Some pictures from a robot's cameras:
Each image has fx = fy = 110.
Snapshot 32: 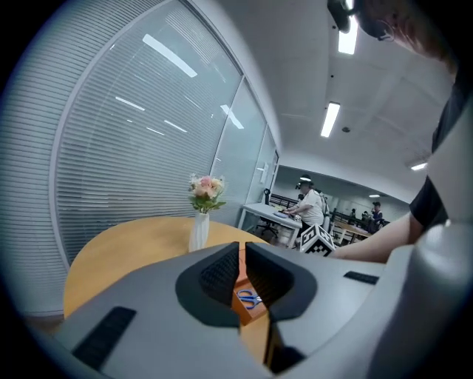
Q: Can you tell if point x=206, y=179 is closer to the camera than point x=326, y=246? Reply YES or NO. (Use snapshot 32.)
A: NO
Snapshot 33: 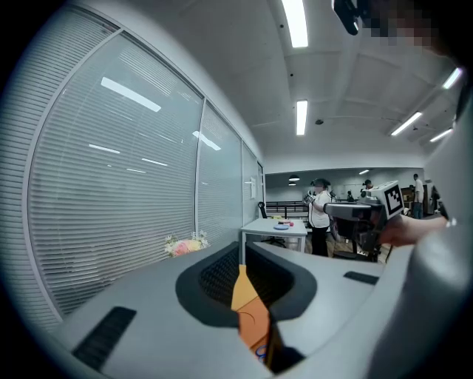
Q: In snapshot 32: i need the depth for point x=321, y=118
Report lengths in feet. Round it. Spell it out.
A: eight feet
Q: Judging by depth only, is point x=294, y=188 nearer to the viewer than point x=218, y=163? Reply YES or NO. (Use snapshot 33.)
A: NO
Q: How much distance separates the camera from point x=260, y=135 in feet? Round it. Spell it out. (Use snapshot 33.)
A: twelve feet
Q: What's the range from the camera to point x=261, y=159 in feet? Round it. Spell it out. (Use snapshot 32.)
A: seven feet
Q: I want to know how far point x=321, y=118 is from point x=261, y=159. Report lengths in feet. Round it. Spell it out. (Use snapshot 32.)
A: eight feet
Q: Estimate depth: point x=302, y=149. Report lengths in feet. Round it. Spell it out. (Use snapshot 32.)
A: twelve feet
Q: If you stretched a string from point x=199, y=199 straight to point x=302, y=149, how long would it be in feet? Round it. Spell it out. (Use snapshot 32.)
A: fourteen feet
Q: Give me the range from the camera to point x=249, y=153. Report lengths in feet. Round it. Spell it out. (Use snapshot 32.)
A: six feet
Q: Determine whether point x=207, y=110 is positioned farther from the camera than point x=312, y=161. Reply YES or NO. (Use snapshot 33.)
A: NO
